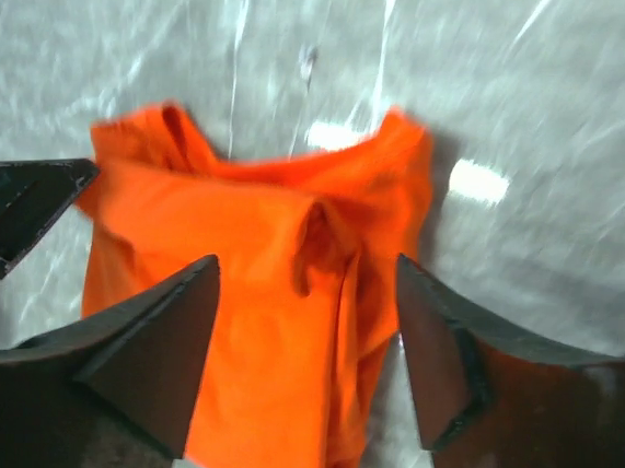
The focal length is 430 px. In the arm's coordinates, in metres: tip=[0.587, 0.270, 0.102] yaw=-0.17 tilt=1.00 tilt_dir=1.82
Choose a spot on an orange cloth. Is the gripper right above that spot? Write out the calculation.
Orange cloth: at (308, 232)
Spot straight below the gripper: (372, 254)
Error right in the image ≈ -0.019 m
Error up in the image ≈ 0.011 m
Image right, in the arm's axes = (cos(yaw), sin(yaw)) = (cos(-0.17), sin(-0.17)) = (0.986, -0.169)
Image up, in the arm's axes = (-sin(yaw), cos(yaw)) = (0.169, 0.986)
Move = error right × image right + error up × image up = -0.019 × (0.986, -0.169) + 0.011 × (0.169, 0.986) = (-0.017, 0.014) m
New position = tip + move = (0.587, 0.270) + (-0.017, 0.014) = (0.570, 0.284) m
Length of the move = √((-0.017)² + 0.014²) = 0.022 m
Lined up (within 0.02 m)? 0.022 ≥ 0.02, so no
